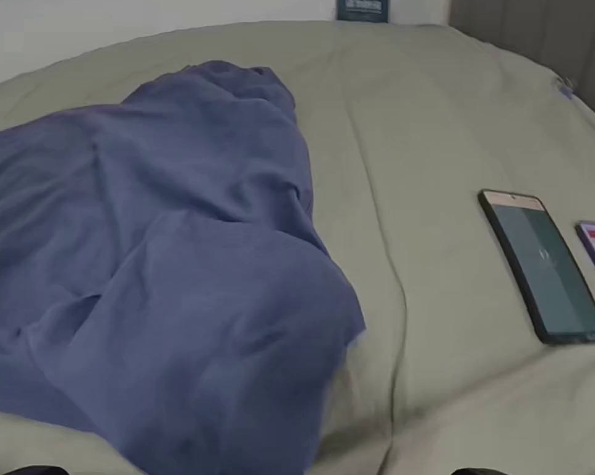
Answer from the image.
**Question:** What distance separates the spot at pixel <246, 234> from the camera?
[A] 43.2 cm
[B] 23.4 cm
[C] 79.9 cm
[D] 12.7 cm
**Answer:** [B] 23.4 cm

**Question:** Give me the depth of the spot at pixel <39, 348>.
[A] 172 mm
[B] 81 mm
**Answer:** [A] 172 mm

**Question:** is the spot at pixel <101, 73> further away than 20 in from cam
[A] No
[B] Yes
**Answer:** [B] Yes

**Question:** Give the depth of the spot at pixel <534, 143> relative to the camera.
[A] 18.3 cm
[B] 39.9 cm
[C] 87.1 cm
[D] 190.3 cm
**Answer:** [B] 39.9 cm

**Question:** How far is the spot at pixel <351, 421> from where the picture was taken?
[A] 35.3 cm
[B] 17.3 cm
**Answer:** [B] 17.3 cm

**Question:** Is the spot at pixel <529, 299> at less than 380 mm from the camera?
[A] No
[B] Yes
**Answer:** [B] Yes

